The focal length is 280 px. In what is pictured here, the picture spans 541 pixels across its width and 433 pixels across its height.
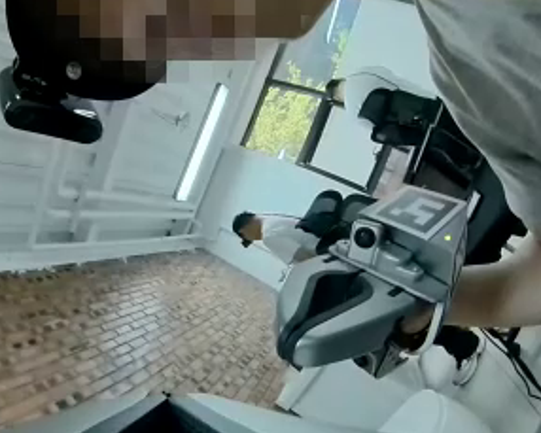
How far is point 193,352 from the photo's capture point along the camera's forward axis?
4.859 feet

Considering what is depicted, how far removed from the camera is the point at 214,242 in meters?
3.431

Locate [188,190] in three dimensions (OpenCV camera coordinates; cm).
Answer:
(-85.8, -29.5, 298.6)

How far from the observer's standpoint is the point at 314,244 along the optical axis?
1446mm

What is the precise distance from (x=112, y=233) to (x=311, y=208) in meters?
1.651

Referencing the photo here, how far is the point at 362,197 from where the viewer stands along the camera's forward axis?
5.371 feet

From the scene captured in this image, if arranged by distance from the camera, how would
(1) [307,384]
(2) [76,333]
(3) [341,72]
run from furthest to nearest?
(3) [341,72], (1) [307,384], (2) [76,333]

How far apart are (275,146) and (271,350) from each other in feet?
7.638

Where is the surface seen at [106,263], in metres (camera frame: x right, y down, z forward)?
(-1.220, 0.360, 1.897)

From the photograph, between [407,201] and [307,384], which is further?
[307,384]

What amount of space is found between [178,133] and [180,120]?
0.432 ft

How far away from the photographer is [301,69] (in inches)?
137.75

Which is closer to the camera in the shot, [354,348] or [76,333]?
[354,348]

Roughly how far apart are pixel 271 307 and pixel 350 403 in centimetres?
139.8

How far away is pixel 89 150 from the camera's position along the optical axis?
1.804m

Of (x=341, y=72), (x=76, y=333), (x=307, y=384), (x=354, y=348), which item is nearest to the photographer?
(x=354, y=348)

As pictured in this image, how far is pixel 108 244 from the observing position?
200.0 cm

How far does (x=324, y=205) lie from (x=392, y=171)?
6.402 feet

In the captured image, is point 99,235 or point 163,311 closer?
point 163,311

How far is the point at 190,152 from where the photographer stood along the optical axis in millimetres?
2890

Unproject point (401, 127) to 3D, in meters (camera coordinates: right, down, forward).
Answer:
(0.791, -0.515, 1.746)

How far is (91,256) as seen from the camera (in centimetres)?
183.8

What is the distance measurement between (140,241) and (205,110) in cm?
150.8
